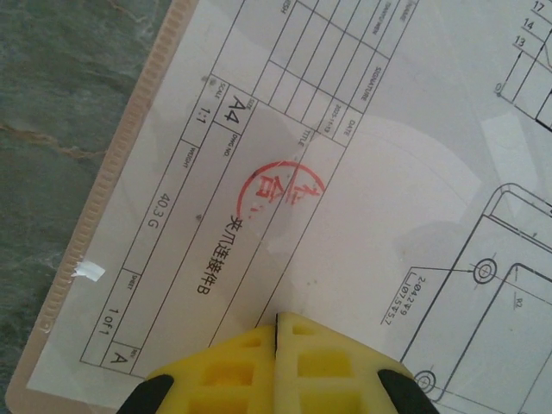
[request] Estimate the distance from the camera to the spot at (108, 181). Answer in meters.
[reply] About 0.080 m.
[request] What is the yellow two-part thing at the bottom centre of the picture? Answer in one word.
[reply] Gripper
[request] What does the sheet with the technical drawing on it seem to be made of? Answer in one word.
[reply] Paper
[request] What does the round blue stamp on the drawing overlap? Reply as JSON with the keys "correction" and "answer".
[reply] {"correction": "The round stamp is red, not blue.", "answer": "It overlaps the printed title block."}
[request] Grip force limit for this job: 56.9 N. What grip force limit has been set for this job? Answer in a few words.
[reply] 56.9 N
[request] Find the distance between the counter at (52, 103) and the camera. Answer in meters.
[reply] The camera is 0.075 m from the counter at (52, 103).
